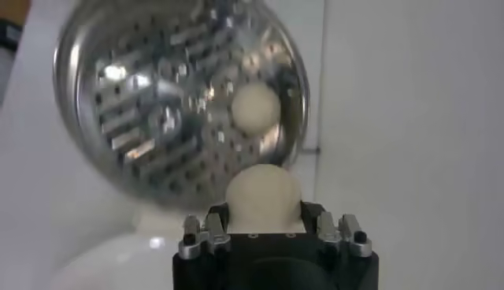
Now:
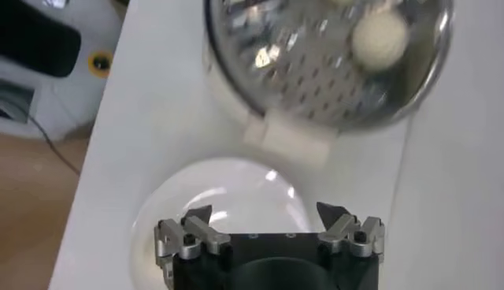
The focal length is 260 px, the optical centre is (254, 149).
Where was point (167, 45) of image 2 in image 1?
[56, 122]
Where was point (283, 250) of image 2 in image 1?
on the gripper
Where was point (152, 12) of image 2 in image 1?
[36, 91]
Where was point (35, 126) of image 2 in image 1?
out of view
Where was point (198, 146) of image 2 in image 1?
[99, 220]
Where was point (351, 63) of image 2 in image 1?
[232, 130]
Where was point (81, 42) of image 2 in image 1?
out of view
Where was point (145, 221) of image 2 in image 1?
out of view
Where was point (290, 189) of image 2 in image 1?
hidden
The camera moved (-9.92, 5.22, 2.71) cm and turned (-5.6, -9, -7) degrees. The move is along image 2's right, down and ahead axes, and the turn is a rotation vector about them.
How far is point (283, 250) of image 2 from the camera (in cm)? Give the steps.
Same point in image 1: it moves with the camera, so can't triangulate
Depth ≈ 14.7 cm
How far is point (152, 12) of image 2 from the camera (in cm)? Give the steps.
Same point in image 1: (36, 91)
Lens distortion: small
Without the rotation = (36, 91) rotated by (5.6, 9, 7) degrees = (102, 49)
Disparity in x = 102 - 152 = -50 px
Pixels from centre = 102 - 254 = -152 px
Depth = (focal length · move right - pixels from centre · move ahead) / disparity = (260 · (-9.92) - (-152) · 2.71) / (-50) = (-2579.2 - (-411.92)) / (-50) = -2167.28 / (-50) = 43.3 cm
